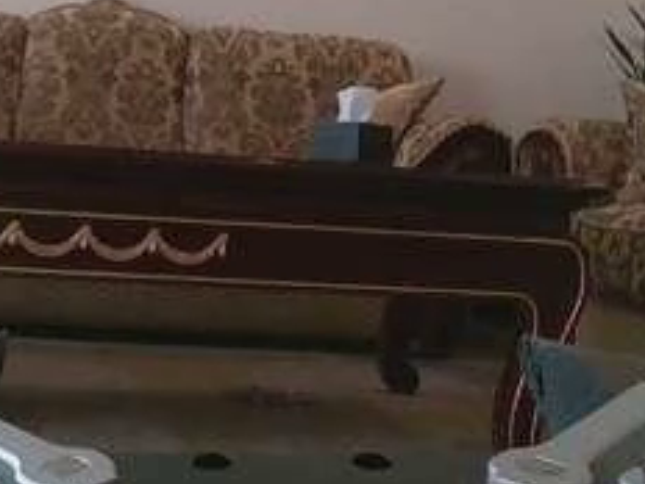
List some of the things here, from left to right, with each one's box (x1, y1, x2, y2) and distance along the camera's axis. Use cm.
- floral cushion: [183, 28, 411, 159], 353.5 cm
- black tissue box: [309, 120, 395, 164], 210.4 cm

